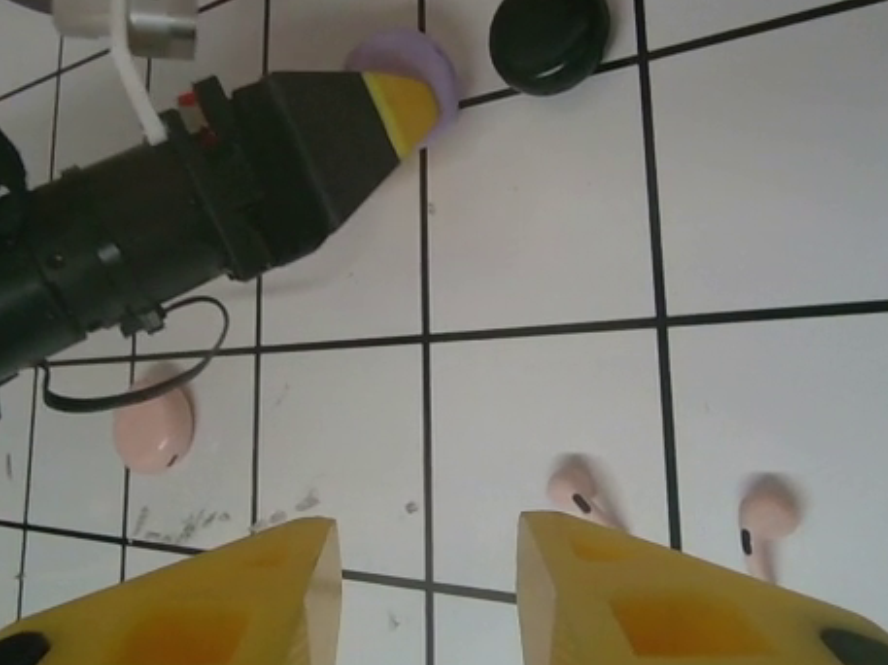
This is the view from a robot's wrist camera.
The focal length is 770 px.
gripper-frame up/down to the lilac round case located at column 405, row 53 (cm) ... up: 0.9
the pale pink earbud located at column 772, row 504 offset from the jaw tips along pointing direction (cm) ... 11.5
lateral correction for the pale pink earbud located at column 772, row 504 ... right
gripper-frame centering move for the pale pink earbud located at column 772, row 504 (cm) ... right: 11.1 / down: 10.1
